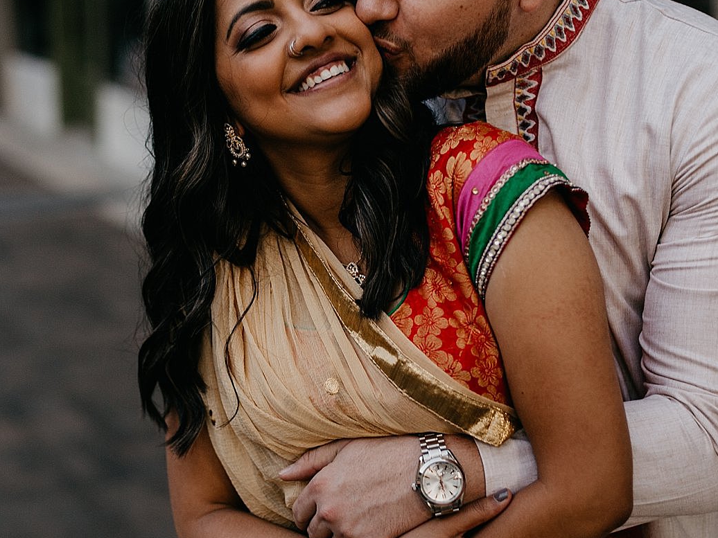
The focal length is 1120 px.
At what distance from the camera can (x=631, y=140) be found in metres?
1.66

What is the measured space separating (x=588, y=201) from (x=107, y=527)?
2.99 meters

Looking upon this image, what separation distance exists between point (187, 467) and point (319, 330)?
0.38 metres

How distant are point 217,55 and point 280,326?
46cm

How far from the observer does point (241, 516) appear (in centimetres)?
186

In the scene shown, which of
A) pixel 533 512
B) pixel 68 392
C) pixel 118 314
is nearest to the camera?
pixel 533 512

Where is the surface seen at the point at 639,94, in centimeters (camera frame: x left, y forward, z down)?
(-42, 168, -26)

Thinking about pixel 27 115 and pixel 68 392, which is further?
pixel 27 115

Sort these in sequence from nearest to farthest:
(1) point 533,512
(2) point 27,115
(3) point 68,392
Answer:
(1) point 533,512 → (3) point 68,392 → (2) point 27,115

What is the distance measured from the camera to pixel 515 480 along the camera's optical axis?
163cm

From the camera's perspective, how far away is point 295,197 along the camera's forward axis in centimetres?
190

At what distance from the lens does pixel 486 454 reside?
64.5 inches

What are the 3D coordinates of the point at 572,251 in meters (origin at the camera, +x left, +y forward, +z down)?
(-0.29, 1.53, -0.02)

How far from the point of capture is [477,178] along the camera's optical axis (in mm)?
1584

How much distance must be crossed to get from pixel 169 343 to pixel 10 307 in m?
5.12

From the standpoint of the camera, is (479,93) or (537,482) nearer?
(537,482)

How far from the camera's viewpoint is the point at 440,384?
163 cm

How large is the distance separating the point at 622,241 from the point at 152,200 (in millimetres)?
790

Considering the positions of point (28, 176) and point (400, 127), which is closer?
point (400, 127)

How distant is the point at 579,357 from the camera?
1.51 metres

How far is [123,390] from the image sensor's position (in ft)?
17.9

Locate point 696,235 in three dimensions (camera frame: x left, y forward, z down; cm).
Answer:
(-48, 161, -5)

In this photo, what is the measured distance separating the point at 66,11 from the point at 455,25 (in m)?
11.5
